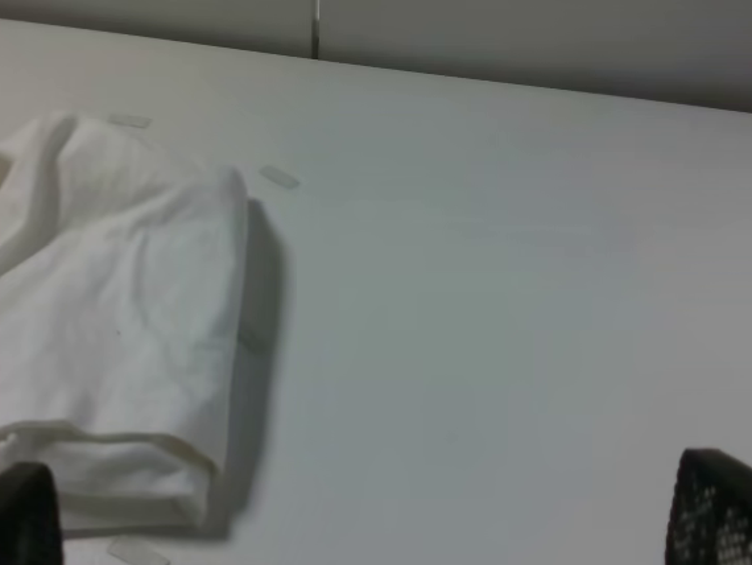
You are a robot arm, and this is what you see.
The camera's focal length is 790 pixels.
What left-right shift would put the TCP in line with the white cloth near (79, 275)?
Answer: Left: 13.1 centimetres
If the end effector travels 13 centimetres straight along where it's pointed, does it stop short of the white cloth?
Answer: Yes
